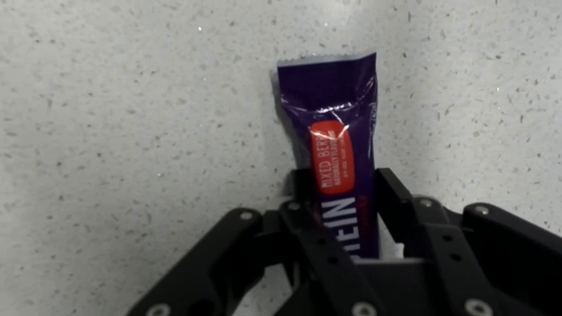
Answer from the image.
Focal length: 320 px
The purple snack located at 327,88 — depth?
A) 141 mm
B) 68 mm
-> A
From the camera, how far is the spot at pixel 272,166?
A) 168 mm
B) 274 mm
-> A
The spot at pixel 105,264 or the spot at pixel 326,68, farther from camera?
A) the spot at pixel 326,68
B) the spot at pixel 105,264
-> B
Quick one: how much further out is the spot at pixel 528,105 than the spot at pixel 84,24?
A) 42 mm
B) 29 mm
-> B
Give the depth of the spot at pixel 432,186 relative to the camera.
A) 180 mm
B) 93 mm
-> A
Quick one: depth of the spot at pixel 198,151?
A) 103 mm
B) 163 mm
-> B
